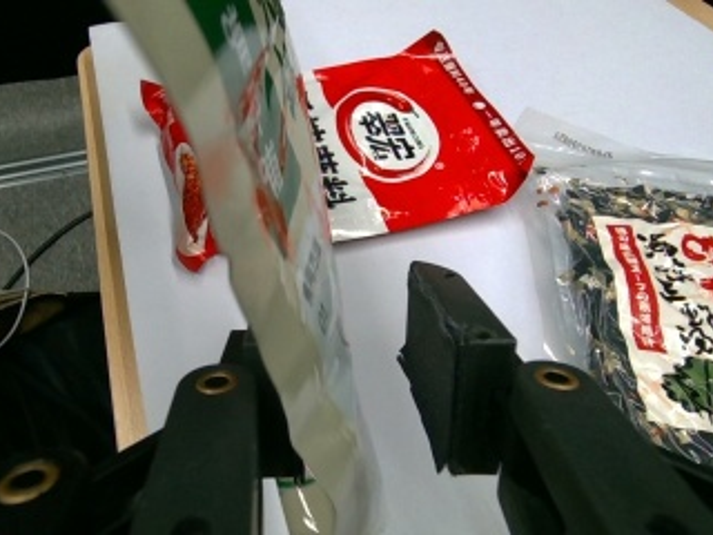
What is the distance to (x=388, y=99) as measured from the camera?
0.33 m

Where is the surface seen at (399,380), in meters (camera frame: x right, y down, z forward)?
(0.020, 0.052, 0.227)

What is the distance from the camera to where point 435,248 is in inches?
10.81

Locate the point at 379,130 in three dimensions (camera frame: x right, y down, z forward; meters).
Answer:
(0.015, -0.089, 0.316)

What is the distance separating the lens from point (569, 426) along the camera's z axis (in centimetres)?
6.3

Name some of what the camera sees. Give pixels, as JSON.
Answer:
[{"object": "packet", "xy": [259, 190]}]

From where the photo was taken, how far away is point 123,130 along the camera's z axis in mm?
309

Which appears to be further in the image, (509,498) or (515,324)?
(515,324)

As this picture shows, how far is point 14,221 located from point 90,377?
974mm

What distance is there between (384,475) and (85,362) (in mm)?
222

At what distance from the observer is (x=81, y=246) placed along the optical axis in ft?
3.37

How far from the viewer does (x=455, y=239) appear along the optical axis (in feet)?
0.92

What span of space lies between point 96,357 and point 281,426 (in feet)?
0.95

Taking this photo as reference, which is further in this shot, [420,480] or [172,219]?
[172,219]

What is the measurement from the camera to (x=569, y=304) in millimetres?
245

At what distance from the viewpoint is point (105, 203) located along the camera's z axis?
280 millimetres

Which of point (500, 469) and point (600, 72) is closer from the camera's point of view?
point (500, 469)

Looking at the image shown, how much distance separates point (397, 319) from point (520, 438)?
17.5 centimetres
